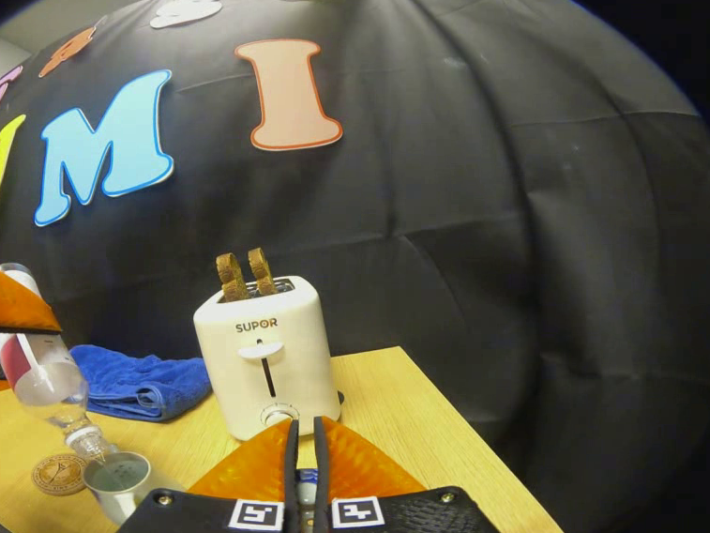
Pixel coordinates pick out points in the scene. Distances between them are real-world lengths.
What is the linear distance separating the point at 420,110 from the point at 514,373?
1.684 feet

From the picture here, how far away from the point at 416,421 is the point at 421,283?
27.0 cm

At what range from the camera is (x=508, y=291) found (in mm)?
407

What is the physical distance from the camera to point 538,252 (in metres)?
0.357

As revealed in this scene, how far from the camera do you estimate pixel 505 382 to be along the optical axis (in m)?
0.413

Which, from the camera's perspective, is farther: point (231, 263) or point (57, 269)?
point (57, 269)

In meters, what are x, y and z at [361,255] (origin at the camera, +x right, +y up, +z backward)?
(0.011, 0.020, -0.490)

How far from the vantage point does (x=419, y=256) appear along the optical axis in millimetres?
481

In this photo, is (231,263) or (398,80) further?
(398,80)

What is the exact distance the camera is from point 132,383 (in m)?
0.316

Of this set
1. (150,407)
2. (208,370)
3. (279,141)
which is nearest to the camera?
(208,370)

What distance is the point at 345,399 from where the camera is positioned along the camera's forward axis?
0.326m

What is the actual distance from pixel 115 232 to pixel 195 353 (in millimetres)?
278

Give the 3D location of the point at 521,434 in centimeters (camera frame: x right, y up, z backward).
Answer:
(29.8, -30.0, -37.3)

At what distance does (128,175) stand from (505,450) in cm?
85.7

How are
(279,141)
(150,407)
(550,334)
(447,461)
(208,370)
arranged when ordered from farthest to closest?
(279,141), (550,334), (150,407), (208,370), (447,461)

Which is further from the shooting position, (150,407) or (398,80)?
(398,80)

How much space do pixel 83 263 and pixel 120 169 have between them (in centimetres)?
20.2

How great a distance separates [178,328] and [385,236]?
0.391 meters

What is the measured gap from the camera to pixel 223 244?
0.440m

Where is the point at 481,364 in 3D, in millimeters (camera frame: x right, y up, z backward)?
(215, -175, -441)

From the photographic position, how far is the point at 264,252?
18.12 inches

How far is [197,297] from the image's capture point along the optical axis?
433mm
